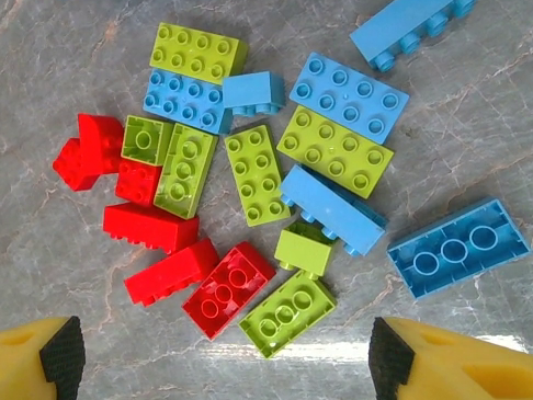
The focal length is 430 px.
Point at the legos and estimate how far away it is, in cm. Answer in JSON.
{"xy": [254, 173], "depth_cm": 29.0}
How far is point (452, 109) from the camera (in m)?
0.247
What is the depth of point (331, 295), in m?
0.276
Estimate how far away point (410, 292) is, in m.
0.240
